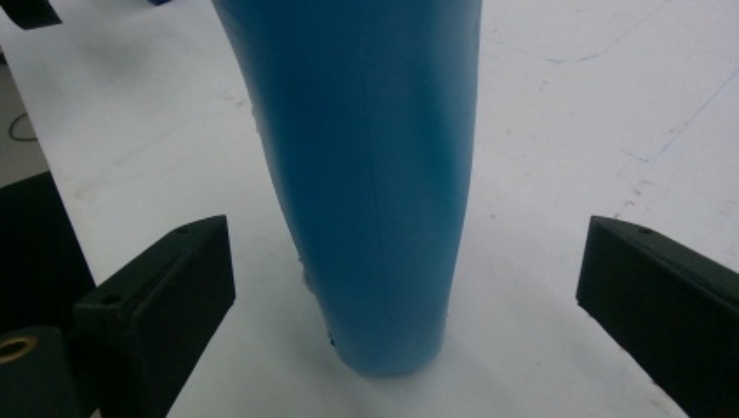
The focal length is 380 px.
camera to the bottle at x=375, y=175 distance pls About 66 millimetres from the camera.
Would you say the surface at x=20, y=74 sits under 500 millimetres away from the camera? Yes or no? Yes.
Please report the distance between the lens and the surface at x=530, y=166. 205 millimetres from the camera.
Need depth of the surface at x=605, y=145 from the camera. That's 210 millimetres.
Pick the farther one: the surface at x=525, y=389 or the surface at x=633, y=317. Farther: the surface at x=525, y=389
